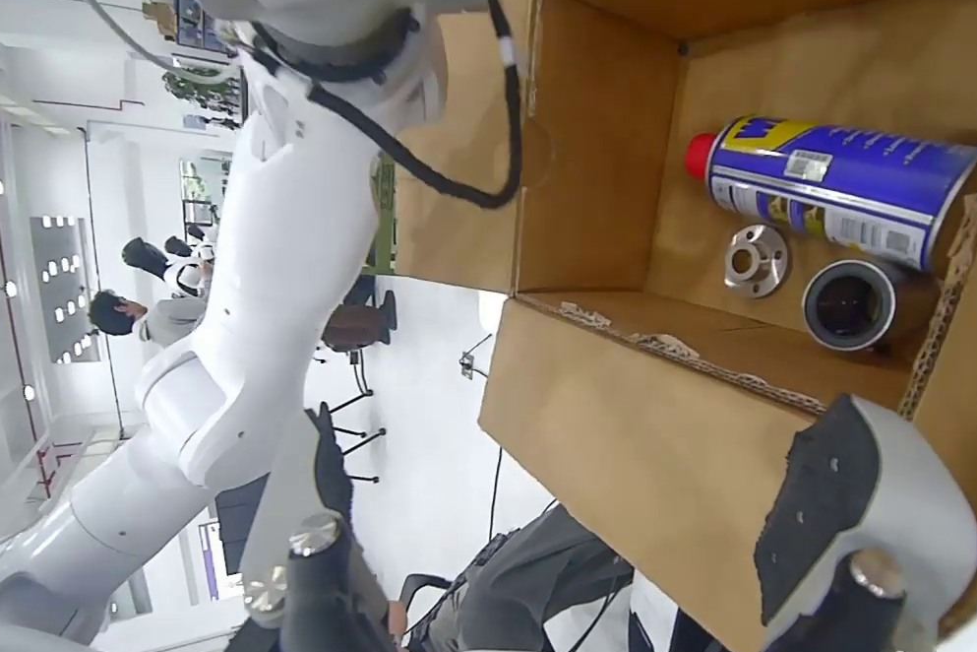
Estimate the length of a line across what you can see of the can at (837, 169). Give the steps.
Real span ≈ 6.5 cm
Opposite edges: (827, 238), (844, 127)
Apparent span = √((844 - 827)² + (238 - 127)²) = 112 px
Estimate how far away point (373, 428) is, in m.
3.716
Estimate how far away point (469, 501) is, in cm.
232.1
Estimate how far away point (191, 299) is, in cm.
219.2
